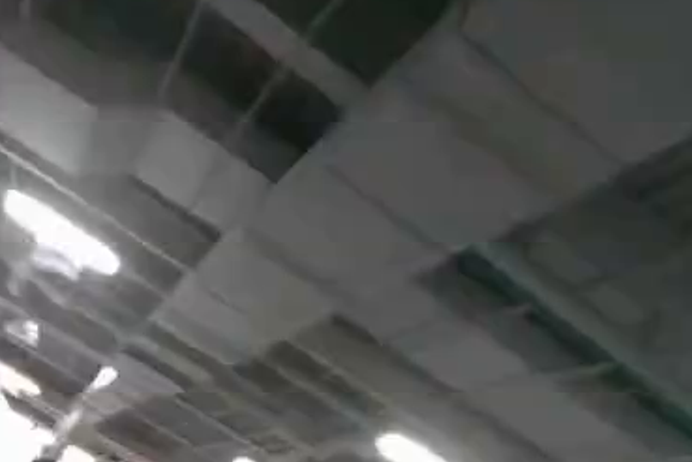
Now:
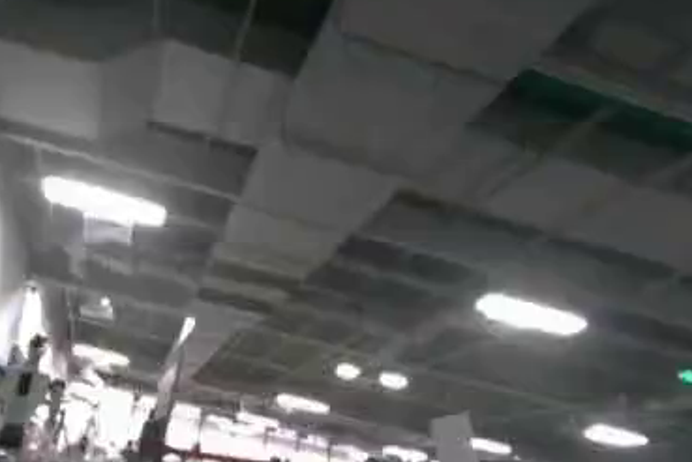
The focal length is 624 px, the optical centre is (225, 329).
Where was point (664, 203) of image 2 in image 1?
[561, 401]
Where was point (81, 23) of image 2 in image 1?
[95, 68]
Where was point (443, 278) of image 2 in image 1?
[358, 407]
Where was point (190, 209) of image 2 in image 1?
[142, 267]
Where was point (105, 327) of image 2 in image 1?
[25, 350]
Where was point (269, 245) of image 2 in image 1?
[205, 324]
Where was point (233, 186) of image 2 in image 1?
[189, 260]
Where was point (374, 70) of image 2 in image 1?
[343, 204]
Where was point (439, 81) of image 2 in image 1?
[397, 233]
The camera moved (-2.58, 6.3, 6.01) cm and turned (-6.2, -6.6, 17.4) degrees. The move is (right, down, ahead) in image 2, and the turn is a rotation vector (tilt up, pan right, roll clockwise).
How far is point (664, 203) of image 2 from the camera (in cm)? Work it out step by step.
Same point in image 1: (561, 401)
Lens distortion: too large to triangulate
Depth by eye ≈ 410.0 cm
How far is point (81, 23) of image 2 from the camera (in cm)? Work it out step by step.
Same point in image 1: (95, 68)
Lens distortion: small
Without the rotation = (95, 68) rotated by (6.2, 6.6, -17.4) degrees = (80, 36)
Parallax in y = 36 − 23 = 13 px
Pixels from centre = 36 − 329 = -293 px
Depth = (focal length × move down − pixels from centre × move ahead) / parallax = (624 × 6.3 − (-293) × 6.01) / 13 = (3931.2 − (-1760.93)) / 13 = 5692.13 / 13 = 437.9 cm
